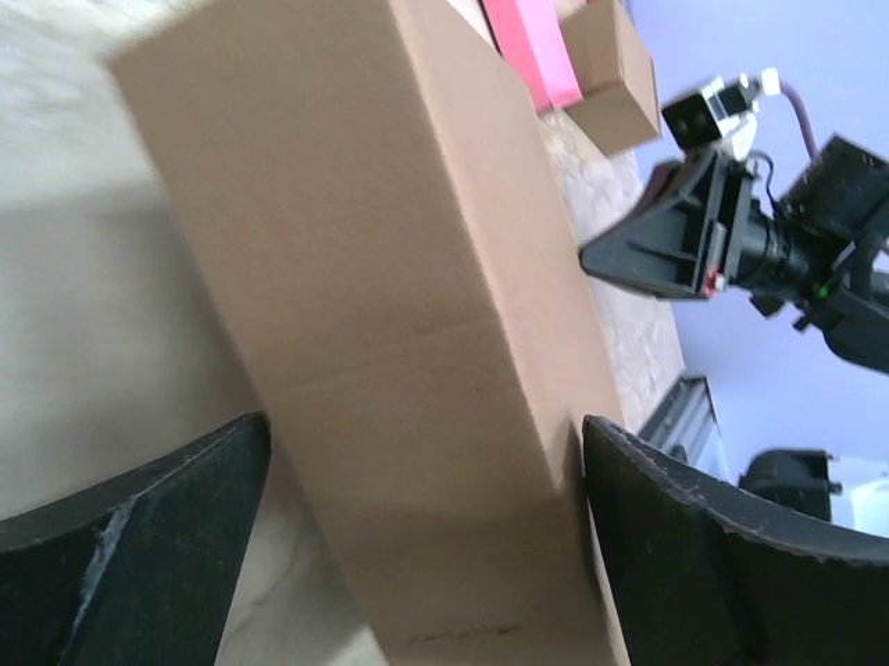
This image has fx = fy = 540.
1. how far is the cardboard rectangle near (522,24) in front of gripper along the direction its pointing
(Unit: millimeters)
The cardboard rectangle near (522,24) is 383 millimeters ahead.
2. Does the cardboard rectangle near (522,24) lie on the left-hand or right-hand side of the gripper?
It's right for the cardboard rectangle near (522,24).
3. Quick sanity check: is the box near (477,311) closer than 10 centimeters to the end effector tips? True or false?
true
